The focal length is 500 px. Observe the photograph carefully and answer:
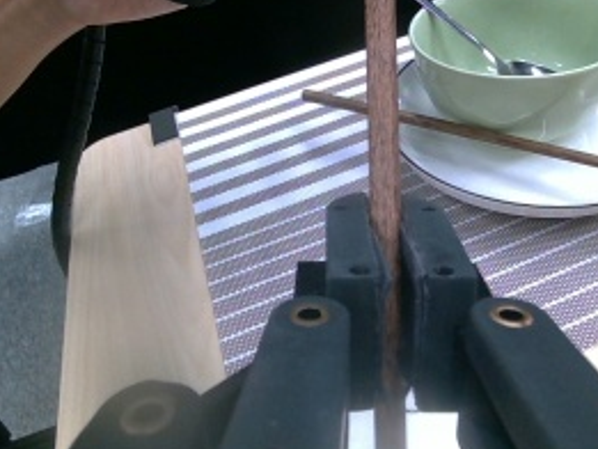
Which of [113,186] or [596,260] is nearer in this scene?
[596,260]

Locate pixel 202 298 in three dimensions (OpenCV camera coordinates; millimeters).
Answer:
(-51, 40, 276)

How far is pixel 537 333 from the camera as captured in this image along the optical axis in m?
0.062

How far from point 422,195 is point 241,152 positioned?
13.8cm

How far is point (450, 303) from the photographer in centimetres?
7.4

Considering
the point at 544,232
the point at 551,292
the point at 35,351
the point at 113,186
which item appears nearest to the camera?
the point at 551,292

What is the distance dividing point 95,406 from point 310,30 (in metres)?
1.143

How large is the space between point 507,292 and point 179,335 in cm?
16.6

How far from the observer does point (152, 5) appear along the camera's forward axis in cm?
23.2

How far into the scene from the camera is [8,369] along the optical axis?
3.705ft

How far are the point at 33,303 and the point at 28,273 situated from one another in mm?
111

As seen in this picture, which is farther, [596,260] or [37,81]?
[37,81]

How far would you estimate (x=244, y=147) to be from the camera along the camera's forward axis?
0.363 metres

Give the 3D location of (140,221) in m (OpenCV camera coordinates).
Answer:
(-0.102, -0.003, 0.333)

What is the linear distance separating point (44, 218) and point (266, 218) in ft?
4.436

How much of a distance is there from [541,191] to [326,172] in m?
0.131

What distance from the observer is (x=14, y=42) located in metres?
0.232

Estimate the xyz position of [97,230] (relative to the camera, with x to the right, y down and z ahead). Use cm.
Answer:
(-13.1, 0.3, 33.6)

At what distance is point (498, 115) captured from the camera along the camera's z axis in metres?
0.252

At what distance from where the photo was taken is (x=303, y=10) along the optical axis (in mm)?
1189

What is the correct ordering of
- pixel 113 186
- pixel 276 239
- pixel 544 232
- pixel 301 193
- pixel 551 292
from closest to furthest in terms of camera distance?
pixel 551 292 < pixel 544 232 < pixel 276 239 < pixel 301 193 < pixel 113 186

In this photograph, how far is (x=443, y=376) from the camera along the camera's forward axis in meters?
0.079

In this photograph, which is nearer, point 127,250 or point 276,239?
point 276,239
